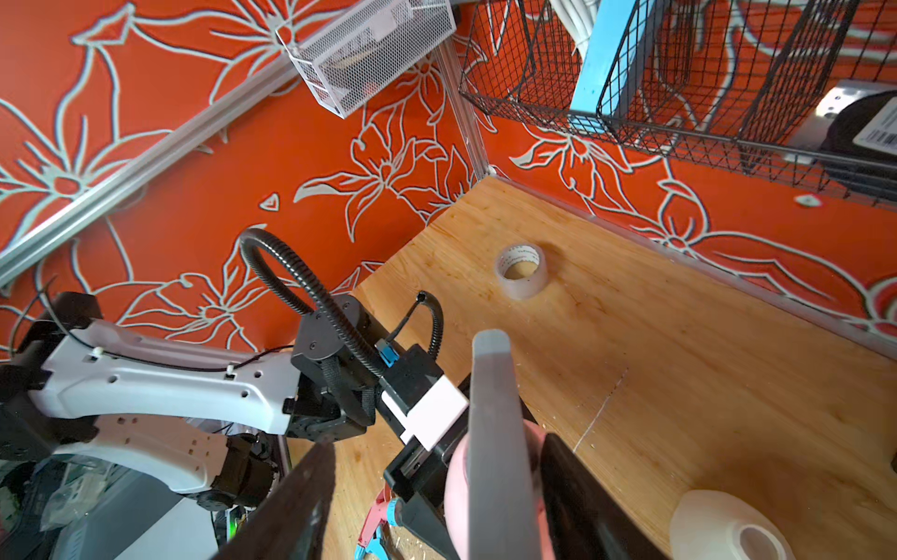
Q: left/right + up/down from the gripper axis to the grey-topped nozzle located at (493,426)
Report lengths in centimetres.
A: Roughly 1.5 cm to the right and 1.1 cm up.
